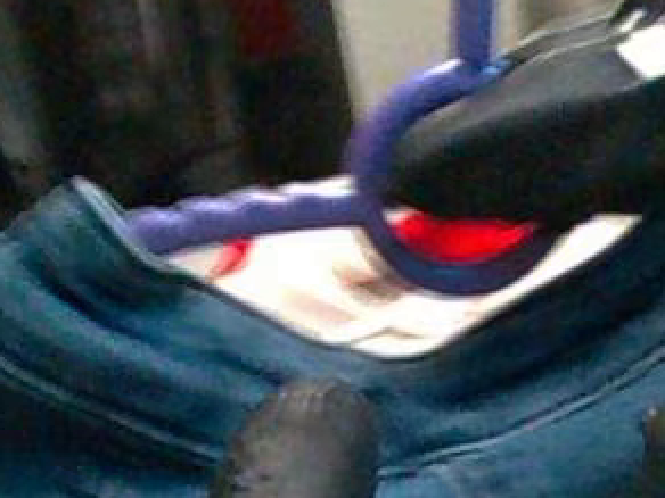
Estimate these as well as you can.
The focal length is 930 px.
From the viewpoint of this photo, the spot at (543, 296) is 157 mm away.
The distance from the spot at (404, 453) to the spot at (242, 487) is 83 mm.
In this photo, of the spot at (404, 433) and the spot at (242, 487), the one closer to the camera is the spot at (242, 487).
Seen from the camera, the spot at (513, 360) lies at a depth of 158 mm.
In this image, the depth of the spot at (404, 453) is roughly 152 mm.
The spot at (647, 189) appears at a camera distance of 159 mm.
